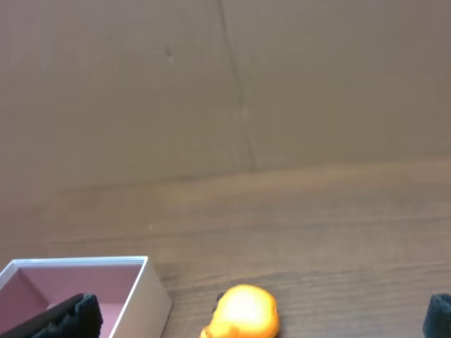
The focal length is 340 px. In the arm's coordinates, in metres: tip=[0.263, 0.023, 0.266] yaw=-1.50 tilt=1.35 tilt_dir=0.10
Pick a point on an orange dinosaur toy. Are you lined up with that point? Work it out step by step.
Orange dinosaur toy: pixel (242, 326)
Spot straight below the gripper: below the image
Gap right in the image: about -0.055 m
Gap up in the image: about 0.140 m
Image right, in the arm's axes = (cos(yaw), sin(yaw)) = (cos(-1.50), sin(-1.50)) = (0.071, -0.997)
Image up, in the arm's axes = (-sin(yaw), cos(yaw)) = (0.997, 0.071)
Move = gap right * image right + gap up * image up = -0.055 * (0.071, -0.997) + 0.140 * (0.997, 0.071) = (0.136, 0.065) m
Target = tip + move = (0.263, 0.023) + (0.136, 0.065) = (0.399, 0.088) m
Distance to move = sqrt(0.136^2 + 0.065^2) = 0.151 m
Lined up (within 0.02 m)? 0.151 >= 0.02, so no
